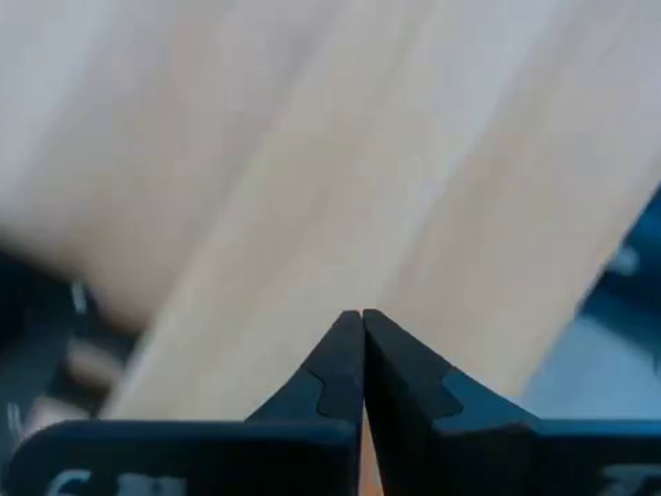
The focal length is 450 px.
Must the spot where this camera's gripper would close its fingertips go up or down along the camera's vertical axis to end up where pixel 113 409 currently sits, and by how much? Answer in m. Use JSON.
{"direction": "down", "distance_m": 0.061}

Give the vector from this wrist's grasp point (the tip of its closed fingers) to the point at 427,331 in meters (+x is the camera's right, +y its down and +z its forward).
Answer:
(0.046, 0.025, 0.133)

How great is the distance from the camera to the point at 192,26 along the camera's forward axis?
1.065 feet

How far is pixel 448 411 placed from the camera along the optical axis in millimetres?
60

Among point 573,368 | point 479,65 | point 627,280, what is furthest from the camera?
point 573,368

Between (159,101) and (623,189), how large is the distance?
0.311m

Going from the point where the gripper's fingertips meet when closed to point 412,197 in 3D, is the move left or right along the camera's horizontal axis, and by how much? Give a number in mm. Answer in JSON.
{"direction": "right", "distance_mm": 35}

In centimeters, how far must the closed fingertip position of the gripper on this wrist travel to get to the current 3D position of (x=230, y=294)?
12.1

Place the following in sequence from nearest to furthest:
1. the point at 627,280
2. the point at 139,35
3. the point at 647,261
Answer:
the point at 139,35 → the point at 647,261 → the point at 627,280

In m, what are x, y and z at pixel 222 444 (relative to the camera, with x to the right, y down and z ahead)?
(-0.009, 0.015, 0.034)

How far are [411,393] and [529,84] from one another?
0.213 m

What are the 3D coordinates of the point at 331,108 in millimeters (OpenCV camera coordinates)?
(0, -66, 211)

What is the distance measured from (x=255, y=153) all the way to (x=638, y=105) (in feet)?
0.817

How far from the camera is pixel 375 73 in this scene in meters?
0.212

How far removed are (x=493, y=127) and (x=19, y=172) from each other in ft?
1.064

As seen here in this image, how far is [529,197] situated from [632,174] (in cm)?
6.4

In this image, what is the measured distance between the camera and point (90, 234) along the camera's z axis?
336 mm

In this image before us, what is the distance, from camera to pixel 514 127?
0.761ft

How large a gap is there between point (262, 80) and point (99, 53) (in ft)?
0.387

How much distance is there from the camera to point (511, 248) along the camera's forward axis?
244 millimetres

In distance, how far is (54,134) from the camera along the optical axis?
0.318 m

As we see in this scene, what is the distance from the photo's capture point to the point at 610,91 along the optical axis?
0.240 m

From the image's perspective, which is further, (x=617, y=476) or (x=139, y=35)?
(x=139, y=35)

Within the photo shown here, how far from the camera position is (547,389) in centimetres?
136.0

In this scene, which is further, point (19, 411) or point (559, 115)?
point (19, 411)

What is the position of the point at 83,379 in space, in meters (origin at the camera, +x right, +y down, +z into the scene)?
(-0.193, 0.103, 0.337)
